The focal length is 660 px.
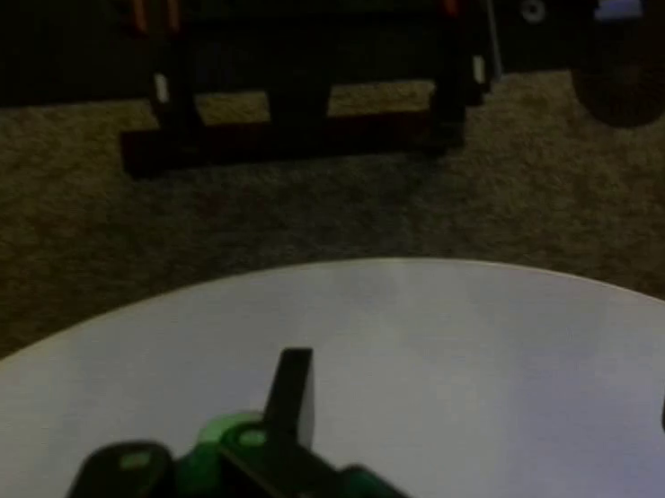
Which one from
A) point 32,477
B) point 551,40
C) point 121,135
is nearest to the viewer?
point 32,477

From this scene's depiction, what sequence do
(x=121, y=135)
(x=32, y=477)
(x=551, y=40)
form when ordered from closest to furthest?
(x=32, y=477), (x=551, y=40), (x=121, y=135)

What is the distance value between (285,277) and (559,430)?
0.854ft

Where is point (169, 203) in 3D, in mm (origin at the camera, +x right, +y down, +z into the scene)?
(-300, -84, 1242)

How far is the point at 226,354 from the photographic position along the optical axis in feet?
1.718

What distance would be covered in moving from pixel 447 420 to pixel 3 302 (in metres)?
0.983

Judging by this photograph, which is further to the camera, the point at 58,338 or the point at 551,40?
the point at 551,40

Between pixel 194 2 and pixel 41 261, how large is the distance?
674 mm

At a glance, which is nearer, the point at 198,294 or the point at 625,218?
the point at 198,294

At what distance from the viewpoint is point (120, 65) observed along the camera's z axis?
2.493 ft

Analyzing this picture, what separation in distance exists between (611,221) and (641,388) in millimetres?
816

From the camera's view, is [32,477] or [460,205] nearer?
[32,477]

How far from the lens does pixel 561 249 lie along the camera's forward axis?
4.174ft

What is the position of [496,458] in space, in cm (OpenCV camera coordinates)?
(13.6, 17.4, 53.1)

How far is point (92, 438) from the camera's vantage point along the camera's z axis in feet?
1.699

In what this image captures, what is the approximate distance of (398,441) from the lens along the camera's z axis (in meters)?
0.526

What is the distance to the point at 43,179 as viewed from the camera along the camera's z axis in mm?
1239

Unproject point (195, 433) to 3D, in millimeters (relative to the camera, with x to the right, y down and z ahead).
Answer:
(-108, 147, 521)

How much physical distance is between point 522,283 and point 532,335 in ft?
0.142

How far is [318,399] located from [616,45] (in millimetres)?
523

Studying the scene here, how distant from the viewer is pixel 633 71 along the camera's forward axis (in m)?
1.295

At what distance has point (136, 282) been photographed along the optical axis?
1233 millimetres

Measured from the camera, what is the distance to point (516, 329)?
534 millimetres
